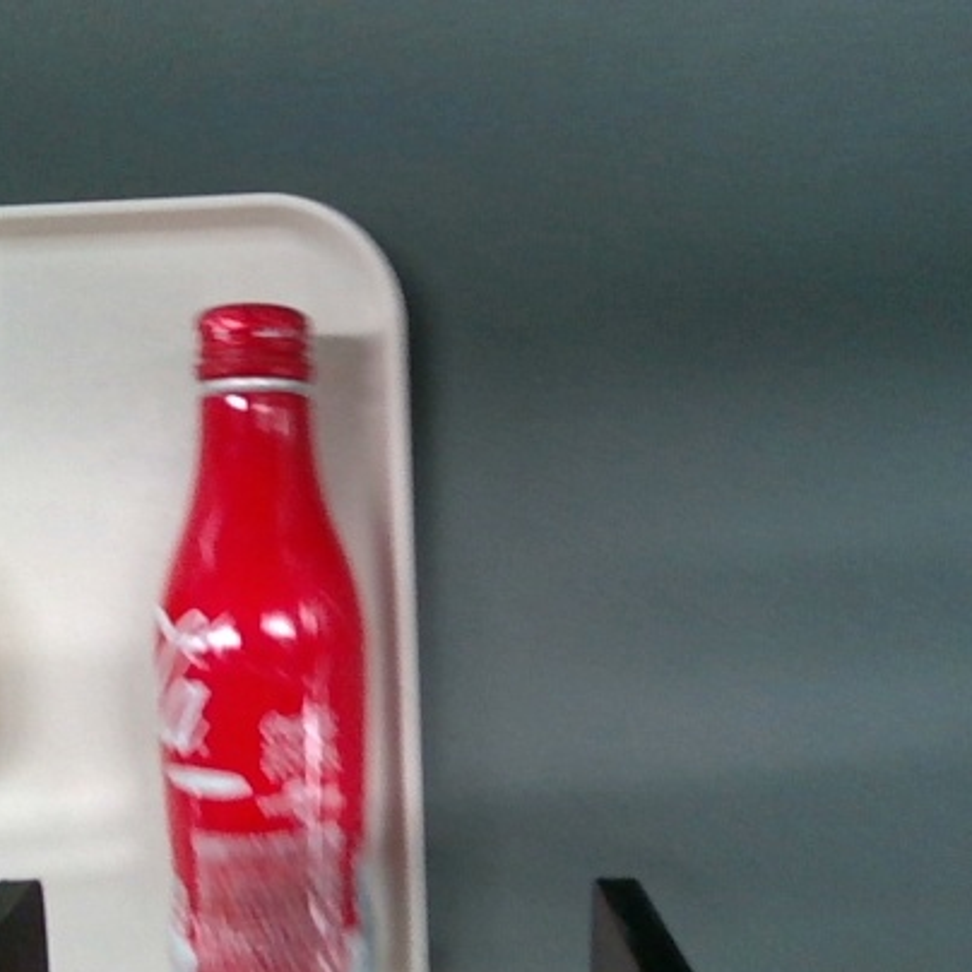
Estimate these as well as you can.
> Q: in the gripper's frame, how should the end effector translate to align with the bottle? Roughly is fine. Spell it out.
two centimetres to the left and three centimetres up
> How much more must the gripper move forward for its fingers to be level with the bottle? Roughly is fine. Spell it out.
seven centimetres
